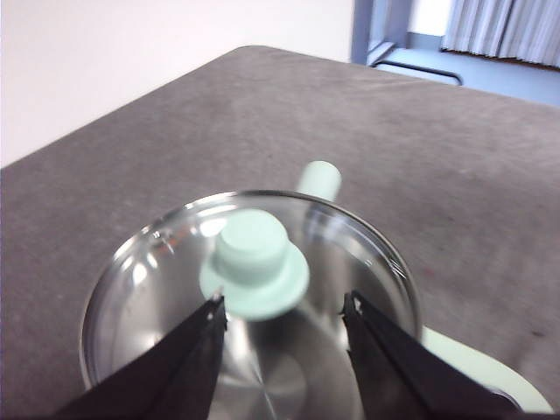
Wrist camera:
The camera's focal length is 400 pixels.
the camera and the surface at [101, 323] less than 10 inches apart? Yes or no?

yes

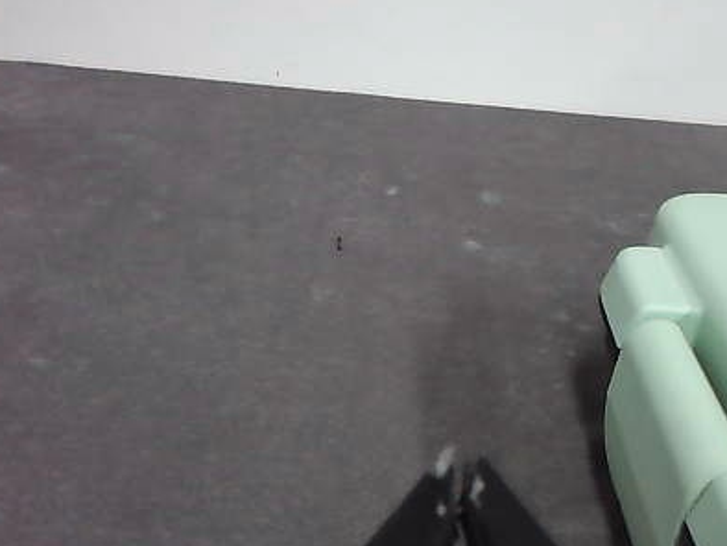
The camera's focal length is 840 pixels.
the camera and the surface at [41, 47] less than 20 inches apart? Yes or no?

no

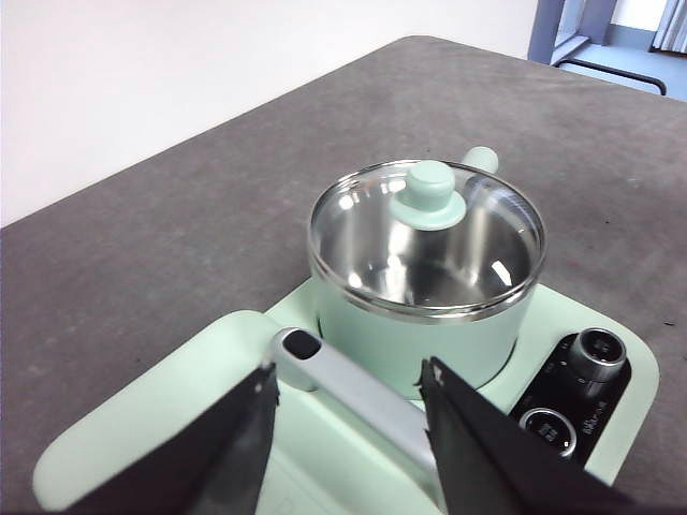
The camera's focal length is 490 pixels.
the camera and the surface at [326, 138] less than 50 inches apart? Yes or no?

yes

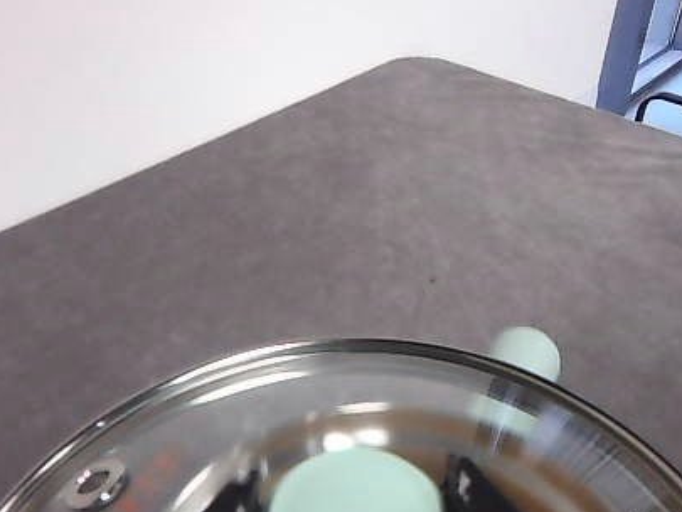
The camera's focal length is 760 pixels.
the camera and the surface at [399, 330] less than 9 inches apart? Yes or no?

no

